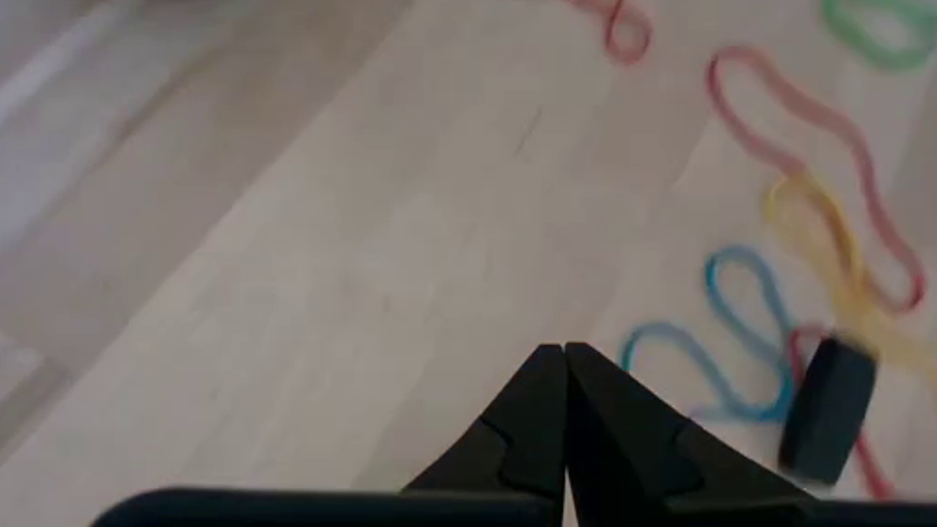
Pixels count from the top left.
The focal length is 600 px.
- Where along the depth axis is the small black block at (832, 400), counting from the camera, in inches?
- Approx. 9 inches
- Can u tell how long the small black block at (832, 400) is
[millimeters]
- Approx. 54 millimeters
